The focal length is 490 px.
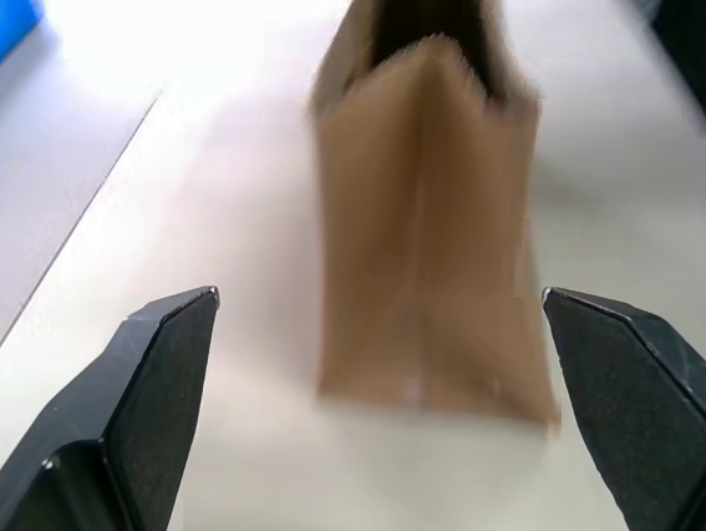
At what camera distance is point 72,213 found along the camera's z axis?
30.7 centimetres

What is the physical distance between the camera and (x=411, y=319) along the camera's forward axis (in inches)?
8.59

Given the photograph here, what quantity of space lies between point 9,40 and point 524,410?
54.6 centimetres

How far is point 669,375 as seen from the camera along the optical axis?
0.068m

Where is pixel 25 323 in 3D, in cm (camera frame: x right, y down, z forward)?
(-17.2, 3.1, 25.2)

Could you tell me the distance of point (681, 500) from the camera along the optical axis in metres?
0.065

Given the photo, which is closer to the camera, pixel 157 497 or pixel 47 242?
pixel 157 497

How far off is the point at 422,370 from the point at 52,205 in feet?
0.861

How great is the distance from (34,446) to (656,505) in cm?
8.3

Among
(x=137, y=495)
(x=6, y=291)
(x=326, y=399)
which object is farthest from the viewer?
(x=6, y=291)

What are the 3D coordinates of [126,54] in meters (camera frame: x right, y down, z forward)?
(-0.208, -0.194, 0.449)

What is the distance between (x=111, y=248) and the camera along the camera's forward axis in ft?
0.931

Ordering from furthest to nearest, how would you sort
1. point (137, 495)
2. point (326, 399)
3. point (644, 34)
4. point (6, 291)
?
point (644, 34) → point (6, 291) → point (326, 399) → point (137, 495)

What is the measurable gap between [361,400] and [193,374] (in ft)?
0.406

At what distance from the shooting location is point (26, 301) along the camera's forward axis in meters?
0.263

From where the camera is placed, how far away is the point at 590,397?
0.086 metres

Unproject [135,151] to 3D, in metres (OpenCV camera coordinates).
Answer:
(-0.154, -0.081, 0.347)

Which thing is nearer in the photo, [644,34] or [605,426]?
[605,426]

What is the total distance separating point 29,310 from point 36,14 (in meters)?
0.402

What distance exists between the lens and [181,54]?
0.440m

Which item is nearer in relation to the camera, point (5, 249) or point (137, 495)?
point (137, 495)

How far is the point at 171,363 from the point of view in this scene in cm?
7.6
